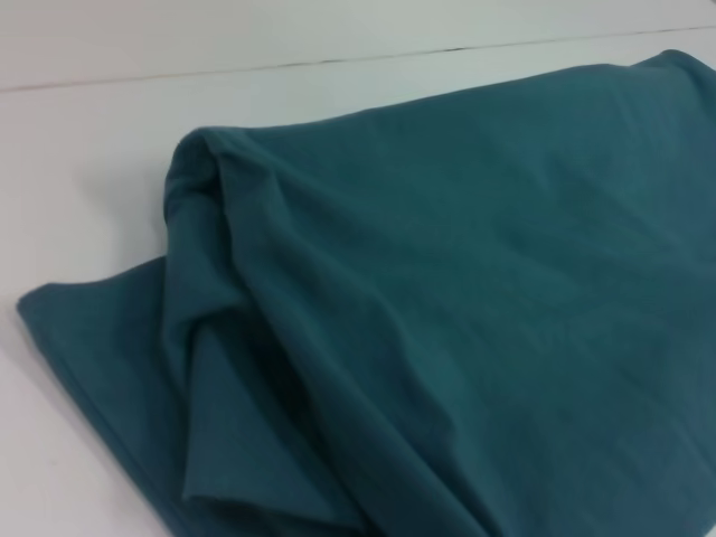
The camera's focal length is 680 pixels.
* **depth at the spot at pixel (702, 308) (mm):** 354
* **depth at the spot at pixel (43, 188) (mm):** 277
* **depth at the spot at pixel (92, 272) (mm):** 256
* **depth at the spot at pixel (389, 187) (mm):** 327
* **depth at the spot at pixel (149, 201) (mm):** 290
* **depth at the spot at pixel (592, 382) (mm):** 290
